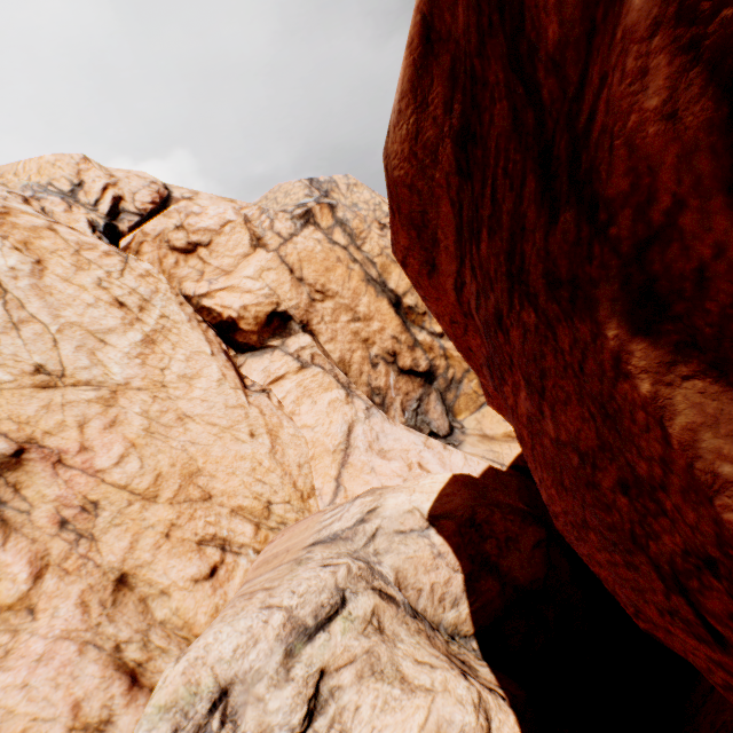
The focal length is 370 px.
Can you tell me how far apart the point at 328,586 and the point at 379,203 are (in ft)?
87.2

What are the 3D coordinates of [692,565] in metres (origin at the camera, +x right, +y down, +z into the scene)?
(1.69, 1.03, 1.91)

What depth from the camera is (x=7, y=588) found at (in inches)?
317

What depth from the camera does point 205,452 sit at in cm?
1289

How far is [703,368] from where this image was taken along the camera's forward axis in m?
1.40

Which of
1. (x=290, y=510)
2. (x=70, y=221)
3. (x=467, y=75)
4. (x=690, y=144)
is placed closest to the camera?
(x=690, y=144)

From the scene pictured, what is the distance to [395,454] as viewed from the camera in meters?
15.3

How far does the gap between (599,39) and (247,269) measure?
20380 mm

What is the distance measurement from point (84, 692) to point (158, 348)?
1129 centimetres

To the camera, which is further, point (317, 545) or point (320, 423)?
point (320, 423)

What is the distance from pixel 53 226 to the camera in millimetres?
15344

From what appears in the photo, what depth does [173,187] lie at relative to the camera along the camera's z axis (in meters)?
25.8

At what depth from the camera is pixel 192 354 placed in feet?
52.2

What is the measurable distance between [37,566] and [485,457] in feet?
66.0

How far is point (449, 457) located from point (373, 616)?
8.30m

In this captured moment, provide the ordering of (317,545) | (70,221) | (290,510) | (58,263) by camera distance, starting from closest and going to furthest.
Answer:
(317,545)
(290,510)
(58,263)
(70,221)

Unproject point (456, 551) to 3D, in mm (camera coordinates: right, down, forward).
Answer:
(2137, 4396, 8711)

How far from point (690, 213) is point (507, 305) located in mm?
1571

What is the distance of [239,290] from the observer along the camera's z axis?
1919 centimetres

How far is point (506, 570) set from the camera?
29.8 feet

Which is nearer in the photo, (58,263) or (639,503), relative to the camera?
(639,503)

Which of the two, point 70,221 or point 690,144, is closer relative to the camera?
point 690,144

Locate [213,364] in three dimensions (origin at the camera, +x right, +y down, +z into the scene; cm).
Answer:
(-664, -7, 1591)
